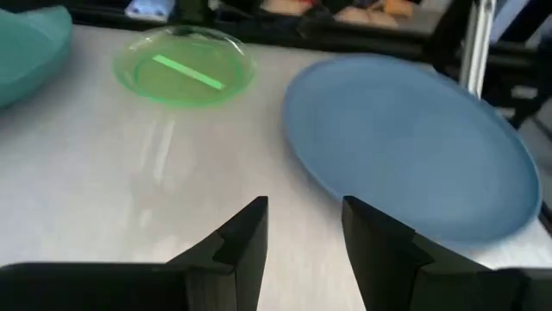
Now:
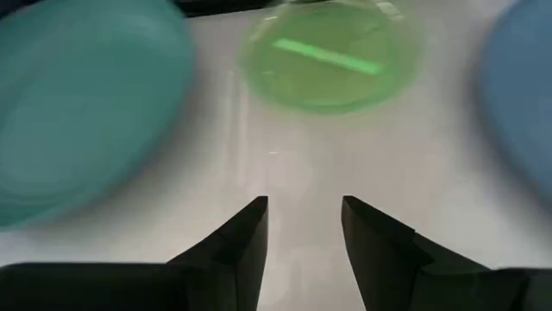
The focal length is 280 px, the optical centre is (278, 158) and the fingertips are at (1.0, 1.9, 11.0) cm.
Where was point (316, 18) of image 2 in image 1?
[188, 47]
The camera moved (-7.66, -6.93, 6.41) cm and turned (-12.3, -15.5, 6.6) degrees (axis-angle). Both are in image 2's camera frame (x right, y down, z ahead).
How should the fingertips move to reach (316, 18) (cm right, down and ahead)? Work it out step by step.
Same point in image 1: (188, 47)
Lens distortion: small
With the camera's turn undone = (188, 47) rotated by (12.3, 15.5, -6.6) degrees = (245, -13)
Shift in x = 245 - 316 = -71 px
Pixels from centre = 245 - 278 = -33 px
Depth = (focal length × move right - pixels from centre × move ahead) / shift = (280 × (-7.66) - (-33) × 6.41) / (-71) = (-2144.8 - (-211.53)) / (-71) = -1933.27 / (-71) = 27.2 cm
Right of the camera = (x - centre x) × depth / focal length = (316 - 278) × 27.2 / 280 = 3.7 cm
Down from the camera = (y - centre y) × depth / focal length = (18 - 158) × 27.2 / 280 = -13.6 cm
Offset = (right, down, depth) - fingertips = (3.7, -13.6, 27.2) - (1.0, 1.9, 11.0) = (2.7, -15.5, 16.2) cm
Would closing now pinch that exact spot? no
